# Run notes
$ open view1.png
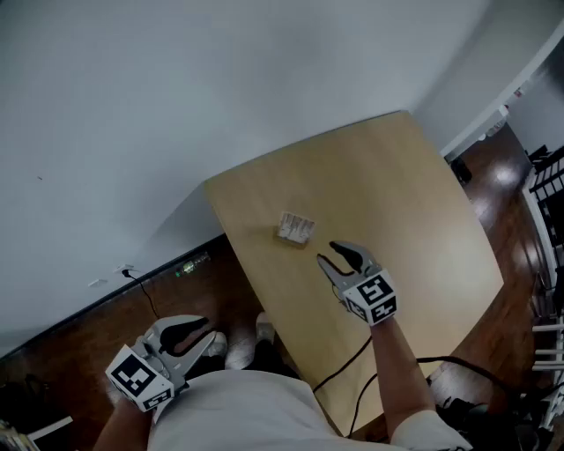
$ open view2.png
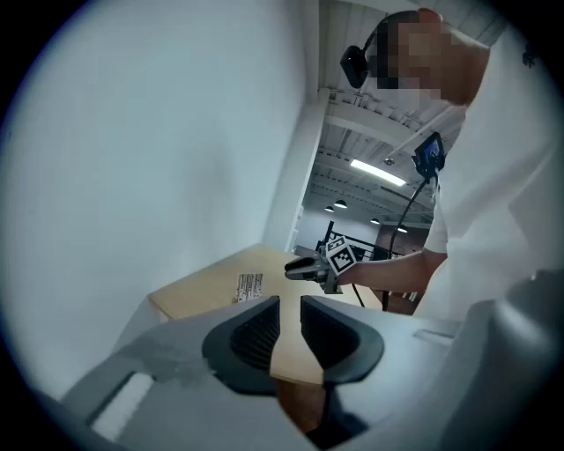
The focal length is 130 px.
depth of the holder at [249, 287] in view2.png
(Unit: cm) 41 cm
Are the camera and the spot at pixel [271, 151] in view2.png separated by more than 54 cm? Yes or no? yes
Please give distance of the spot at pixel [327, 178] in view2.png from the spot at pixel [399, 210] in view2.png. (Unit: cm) 258 cm
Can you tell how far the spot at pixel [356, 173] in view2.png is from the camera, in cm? 308 cm
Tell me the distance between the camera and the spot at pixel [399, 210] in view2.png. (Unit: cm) 345 cm
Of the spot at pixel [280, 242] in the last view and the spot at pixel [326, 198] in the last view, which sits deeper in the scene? the spot at pixel [326, 198] in the last view
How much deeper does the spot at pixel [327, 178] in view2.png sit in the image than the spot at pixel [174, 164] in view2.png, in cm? 341 cm
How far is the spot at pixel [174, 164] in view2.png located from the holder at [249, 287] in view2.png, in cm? 44 cm
